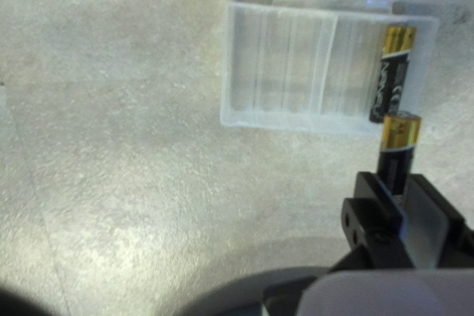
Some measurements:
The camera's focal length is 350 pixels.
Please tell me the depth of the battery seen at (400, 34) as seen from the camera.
16.9 centimetres
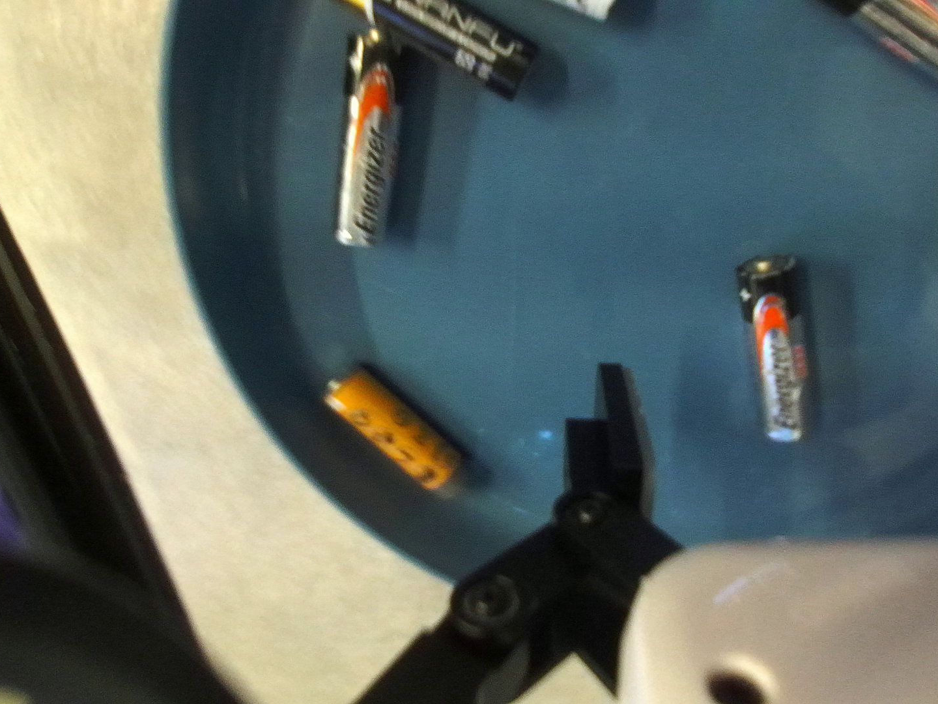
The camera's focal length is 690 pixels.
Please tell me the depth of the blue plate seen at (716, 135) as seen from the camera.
16.6 centimetres
